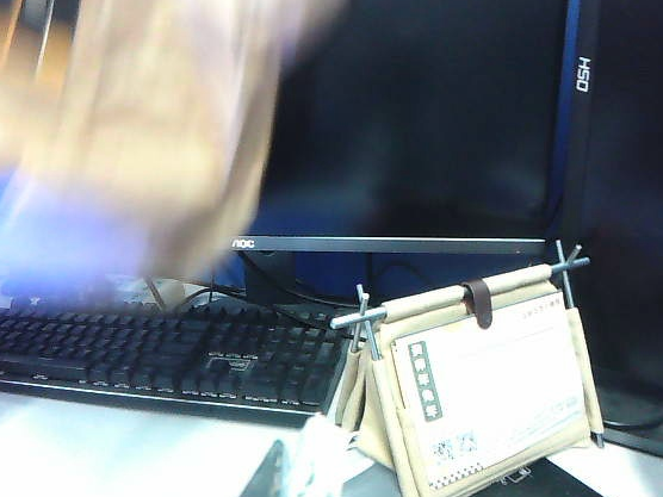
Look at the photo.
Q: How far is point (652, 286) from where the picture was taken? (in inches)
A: 18.4 in
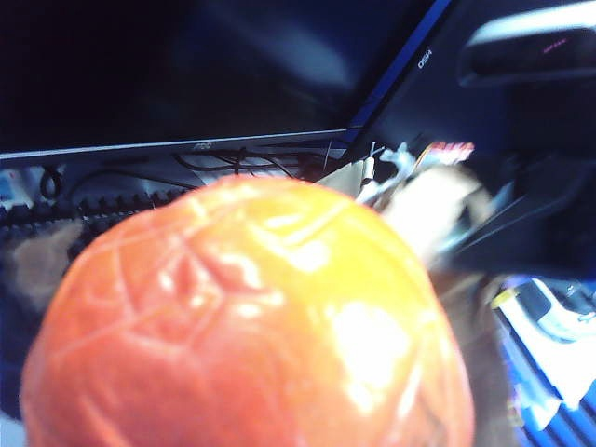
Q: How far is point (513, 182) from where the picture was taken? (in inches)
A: 8.8 in
